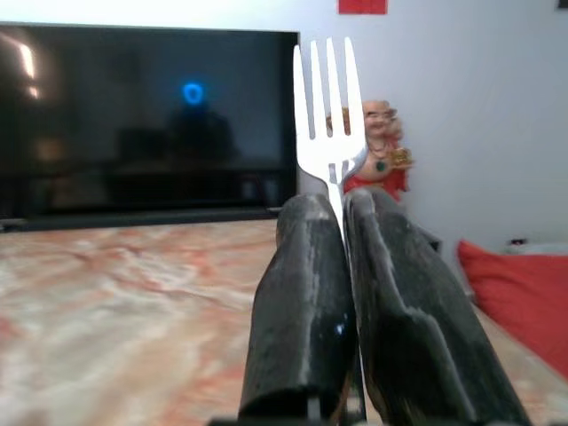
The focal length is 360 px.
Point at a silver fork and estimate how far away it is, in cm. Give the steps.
Position in the image: (332, 159)
Edge pixels: (297, 142), (365, 138)
Span in the image = sqrt((365 - 297)**2 + (142 - 138)**2) = 68 px
Real span ~ 2.2 cm
Depth = focal length * real span / span in the image = 360 * 2.2 / 68 = 11.6 cm
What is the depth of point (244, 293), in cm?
52.9
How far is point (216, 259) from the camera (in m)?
0.654
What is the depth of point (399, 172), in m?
1.328
